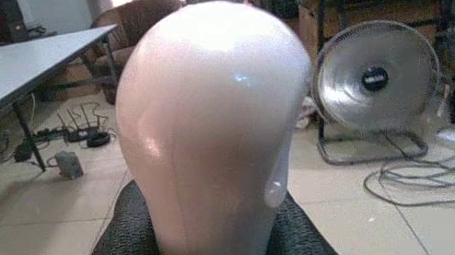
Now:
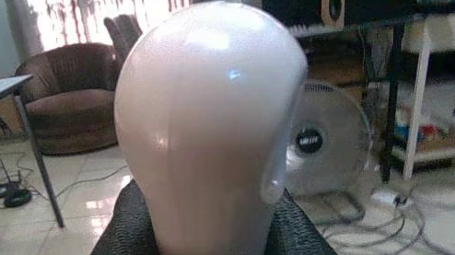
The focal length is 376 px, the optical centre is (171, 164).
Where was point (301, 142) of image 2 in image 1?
[367, 80]
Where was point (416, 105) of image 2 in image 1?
out of view
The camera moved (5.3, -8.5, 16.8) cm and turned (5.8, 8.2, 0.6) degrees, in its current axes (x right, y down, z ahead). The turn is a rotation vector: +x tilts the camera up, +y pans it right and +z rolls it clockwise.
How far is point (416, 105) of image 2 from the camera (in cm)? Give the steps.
Match in image 1: out of view, so can't triangulate
Depth by eye: about 133.4 cm
